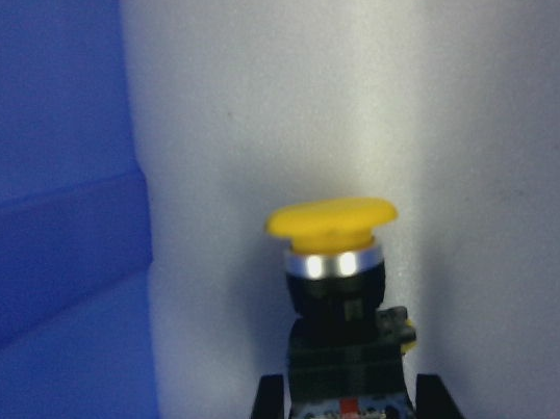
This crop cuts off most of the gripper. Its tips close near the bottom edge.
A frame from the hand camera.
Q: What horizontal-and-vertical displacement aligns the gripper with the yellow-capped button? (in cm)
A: 1 cm to the left / 6 cm up
